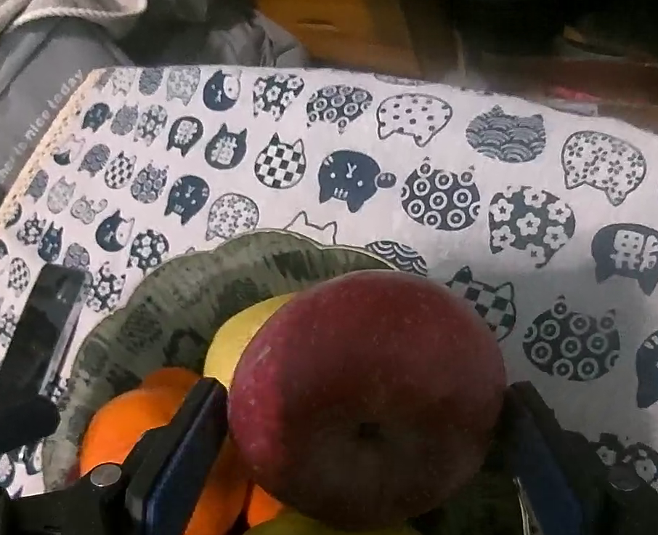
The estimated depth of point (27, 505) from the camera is sixty-five millimetres.
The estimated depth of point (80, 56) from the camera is four hundred twenty-five millimetres.
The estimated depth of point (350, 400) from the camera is ninety-six millimetres.
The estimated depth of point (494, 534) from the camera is one hundred eleven millimetres.
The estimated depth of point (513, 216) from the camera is one hundred ninety-six millimetres.
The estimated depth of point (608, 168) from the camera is one hundred seventy-eight millimetres.
